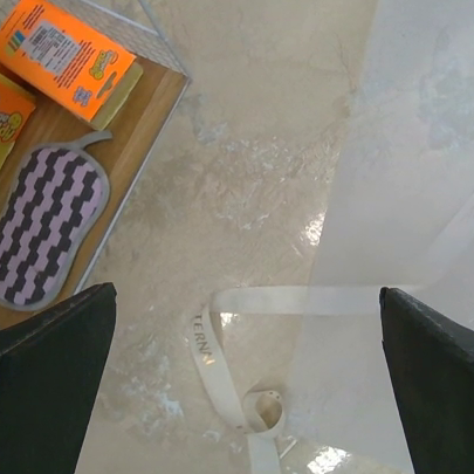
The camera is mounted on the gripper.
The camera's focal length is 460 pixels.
Splitting the photo down the middle, which half would be safe to throw away if the striped scrubber at (41, 224) is needed, right or left?
right
Which direction would be a mistaken instruction for sliding from the cream ribbon at (215, 376) over to the striped scrubber at (41, 224) in this image, left or right?
right
